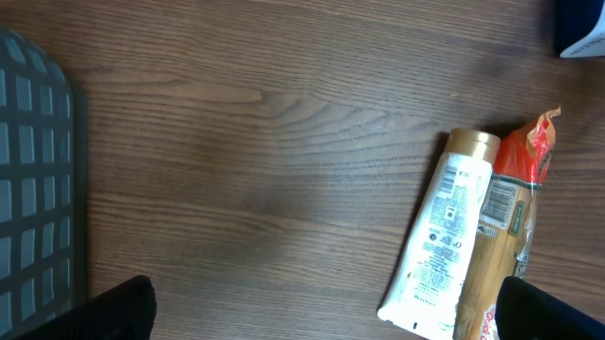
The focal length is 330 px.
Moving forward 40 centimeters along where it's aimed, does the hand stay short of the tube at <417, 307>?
no
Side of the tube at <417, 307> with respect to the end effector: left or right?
right
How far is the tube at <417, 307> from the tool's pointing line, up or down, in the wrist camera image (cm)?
18.8 centimeters down
